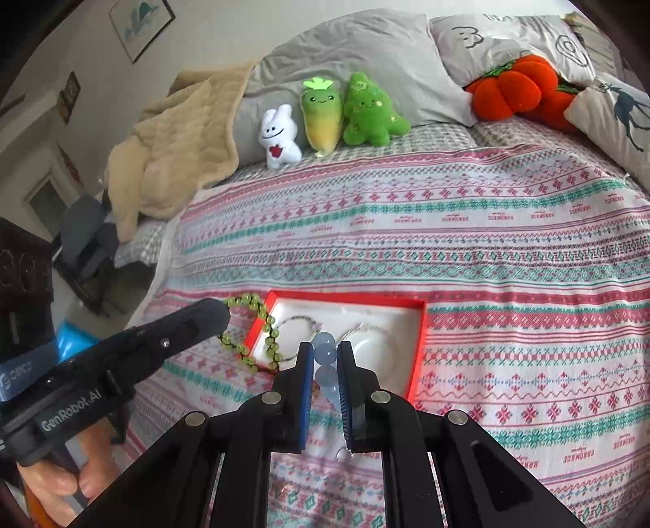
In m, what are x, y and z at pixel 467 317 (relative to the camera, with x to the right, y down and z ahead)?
(0.148, 0.033, 0.231)

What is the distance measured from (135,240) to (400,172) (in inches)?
44.45

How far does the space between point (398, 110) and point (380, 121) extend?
10.2cm

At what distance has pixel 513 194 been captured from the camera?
0.278m

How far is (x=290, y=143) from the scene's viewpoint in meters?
0.594

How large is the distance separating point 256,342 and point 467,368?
0.222 meters

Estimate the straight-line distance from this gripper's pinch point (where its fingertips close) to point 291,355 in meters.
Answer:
0.129

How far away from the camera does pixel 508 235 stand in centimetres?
26.8

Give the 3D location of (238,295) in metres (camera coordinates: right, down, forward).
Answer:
(-0.136, 0.016, 0.375)

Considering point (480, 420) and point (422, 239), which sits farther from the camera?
point (422, 239)

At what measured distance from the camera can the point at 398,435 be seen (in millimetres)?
60

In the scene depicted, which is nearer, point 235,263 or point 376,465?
point 376,465

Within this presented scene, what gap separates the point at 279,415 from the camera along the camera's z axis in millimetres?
73

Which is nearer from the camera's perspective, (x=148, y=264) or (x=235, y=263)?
(x=235, y=263)

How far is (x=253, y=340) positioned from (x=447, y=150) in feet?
1.497

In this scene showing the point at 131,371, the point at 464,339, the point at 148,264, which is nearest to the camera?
the point at 131,371

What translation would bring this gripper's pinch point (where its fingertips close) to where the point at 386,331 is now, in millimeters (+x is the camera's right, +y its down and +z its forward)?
(55, 6, 97)

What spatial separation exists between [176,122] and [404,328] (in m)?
1.091

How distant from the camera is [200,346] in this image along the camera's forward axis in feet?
1.082

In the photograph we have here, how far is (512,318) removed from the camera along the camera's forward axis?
0.203m

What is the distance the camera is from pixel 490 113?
17.61 inches

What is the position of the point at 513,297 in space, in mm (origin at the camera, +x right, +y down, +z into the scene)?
(202, 12, 215)

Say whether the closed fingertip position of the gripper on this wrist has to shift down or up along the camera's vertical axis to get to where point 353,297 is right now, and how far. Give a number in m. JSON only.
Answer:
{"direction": "up", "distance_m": 0.025}

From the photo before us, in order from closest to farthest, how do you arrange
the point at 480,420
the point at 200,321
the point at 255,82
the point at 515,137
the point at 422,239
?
the point at 200,321
the point at 480,420
the point at 422,239
the point at 515,137
the point at 255,82

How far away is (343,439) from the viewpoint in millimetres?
206

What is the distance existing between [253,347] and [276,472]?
14.1cm

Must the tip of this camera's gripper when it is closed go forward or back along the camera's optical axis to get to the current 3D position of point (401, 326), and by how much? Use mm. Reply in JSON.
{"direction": "forward", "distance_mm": 92}
